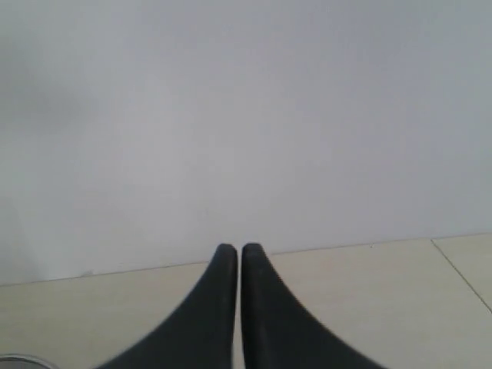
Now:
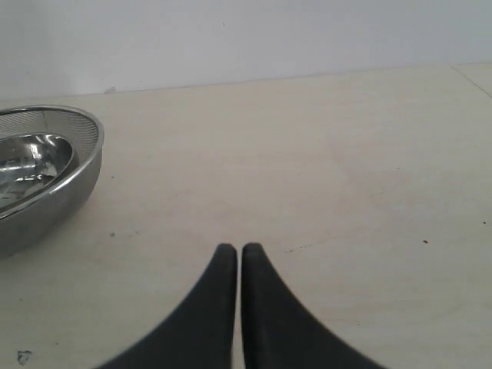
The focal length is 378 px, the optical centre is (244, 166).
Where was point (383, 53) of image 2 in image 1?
[374, 235]
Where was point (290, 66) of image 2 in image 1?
[282, 249]
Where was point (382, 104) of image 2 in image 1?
[380, 308]
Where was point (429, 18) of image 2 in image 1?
[416, 206]
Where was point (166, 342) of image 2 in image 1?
on the gripper
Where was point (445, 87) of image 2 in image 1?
[440, 281]
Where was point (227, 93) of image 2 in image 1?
hidden
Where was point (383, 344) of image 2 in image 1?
out of view
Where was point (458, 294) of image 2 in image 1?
out of view
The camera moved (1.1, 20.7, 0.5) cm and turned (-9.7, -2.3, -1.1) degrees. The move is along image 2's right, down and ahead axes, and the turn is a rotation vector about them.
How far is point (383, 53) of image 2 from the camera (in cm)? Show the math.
Match in image 1: (374, 235)
Lens distortion: small
With the camera's turn undone = (374, 235) rotated by (9.7, 2.3, 1.1) degrees = (388, 173)
Disparity in y = 173 − 53 = 120 px
Pixels from centre = 173 − 166 = 7 px
Depth = (focal length × move down − pixels from centre × move ahead) ÷ disparity = (378 × 20.7 − 7 × 0.5) ÷ 120 = (7824.6 − 3.5) ÷ 120 = 7821.1 ÷ 120 = 65.2 cm
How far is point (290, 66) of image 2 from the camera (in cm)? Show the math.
Match in image 1: (282, 249)
Lens distortion: small
With the camera's turn undone = (282, 249) rotated by (9.7, 2.3, 1.1) degrees = (295, 185)
Disparity in y = 185 − 66 = 119 px
Pixels from centre = 185 − 166 = 19 px
Depth = (focal length × move down − pixels from centre × move ahead) ÷ disparity = (378 × 20.7 − 19 × 0.5) ÷ 119 = (7824.6 − 9.5) ÷ 119 = 7815.1 ÷ 119 = 65.7 cm
